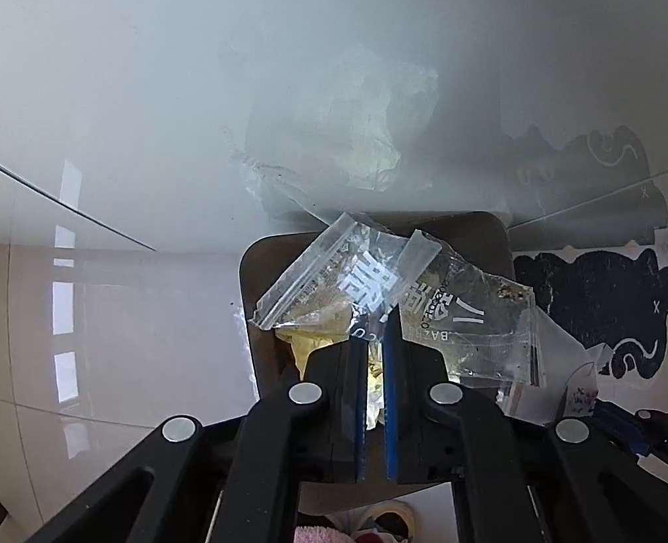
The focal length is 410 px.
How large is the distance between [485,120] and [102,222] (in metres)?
0.332

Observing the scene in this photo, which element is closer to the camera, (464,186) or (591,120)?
(591,120)

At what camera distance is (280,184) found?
0.708ft

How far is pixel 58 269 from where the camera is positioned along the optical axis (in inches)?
22.40

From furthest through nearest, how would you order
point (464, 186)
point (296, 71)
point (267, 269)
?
point (267, 269)
point (464, 186)
point (296, 71)

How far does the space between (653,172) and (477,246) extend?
0.478 feet

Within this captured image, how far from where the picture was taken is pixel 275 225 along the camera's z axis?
340 mm

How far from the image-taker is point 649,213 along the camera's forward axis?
0.348m

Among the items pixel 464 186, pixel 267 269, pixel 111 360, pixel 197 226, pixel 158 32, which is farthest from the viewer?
pixel 111 360

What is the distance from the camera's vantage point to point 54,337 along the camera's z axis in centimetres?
56.3

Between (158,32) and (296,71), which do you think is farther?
(296,71)

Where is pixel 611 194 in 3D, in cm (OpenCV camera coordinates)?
(20.0, -5.0, 24.1)

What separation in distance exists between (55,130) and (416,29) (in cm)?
14.1

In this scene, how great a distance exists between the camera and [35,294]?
1.837ft

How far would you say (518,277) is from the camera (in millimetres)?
684

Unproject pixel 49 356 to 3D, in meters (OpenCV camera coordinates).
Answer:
(-0.488, 0.164, 0.559)

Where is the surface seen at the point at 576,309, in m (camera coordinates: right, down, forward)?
(0.475, 0.090, 0.700)

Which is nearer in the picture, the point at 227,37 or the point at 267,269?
the point at 227,37

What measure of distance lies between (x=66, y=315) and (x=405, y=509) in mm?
648

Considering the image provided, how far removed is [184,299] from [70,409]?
30.4 cm

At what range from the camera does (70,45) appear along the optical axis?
77 millimetres

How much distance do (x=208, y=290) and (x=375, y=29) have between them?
22.38 inches

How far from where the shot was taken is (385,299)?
0.142 meters
